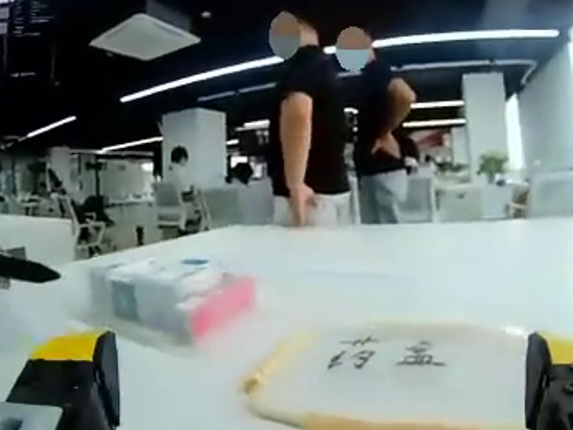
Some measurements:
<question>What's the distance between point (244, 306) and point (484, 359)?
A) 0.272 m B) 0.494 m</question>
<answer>A</answer>
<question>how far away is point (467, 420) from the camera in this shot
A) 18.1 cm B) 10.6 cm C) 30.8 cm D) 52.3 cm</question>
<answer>A</answer>
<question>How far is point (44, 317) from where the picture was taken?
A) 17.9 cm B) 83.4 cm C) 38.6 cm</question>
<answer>C</answer>
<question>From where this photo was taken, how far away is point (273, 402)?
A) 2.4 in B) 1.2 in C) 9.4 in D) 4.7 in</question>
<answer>C</answer>
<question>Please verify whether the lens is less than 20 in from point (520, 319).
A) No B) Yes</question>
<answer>B</answer>
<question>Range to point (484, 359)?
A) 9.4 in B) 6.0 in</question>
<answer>A</answer>
